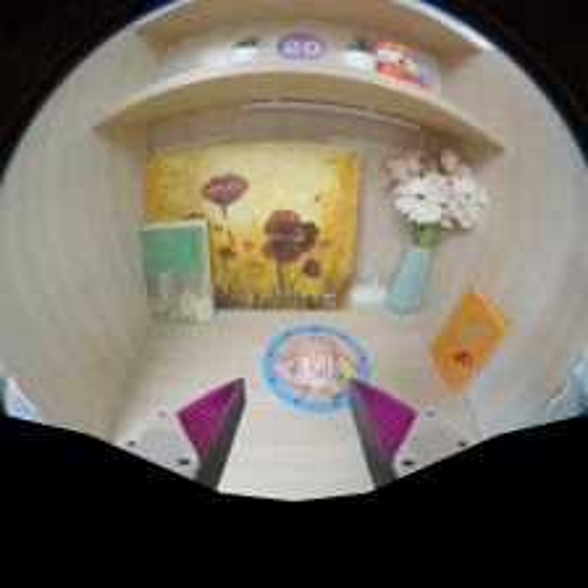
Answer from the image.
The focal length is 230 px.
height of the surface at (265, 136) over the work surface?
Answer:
0.410m
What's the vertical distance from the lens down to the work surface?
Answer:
0.388m
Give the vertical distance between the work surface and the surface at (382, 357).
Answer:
0.000m
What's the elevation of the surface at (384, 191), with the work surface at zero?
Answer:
0.294m
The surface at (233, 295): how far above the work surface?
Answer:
0.048m
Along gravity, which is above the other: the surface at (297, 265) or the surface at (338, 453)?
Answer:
the surface at (297, 265)
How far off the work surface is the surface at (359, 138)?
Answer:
0.421m
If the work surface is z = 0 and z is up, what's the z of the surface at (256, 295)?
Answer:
0.049m
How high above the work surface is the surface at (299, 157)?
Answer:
0.362m
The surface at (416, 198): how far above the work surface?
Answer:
0.318m
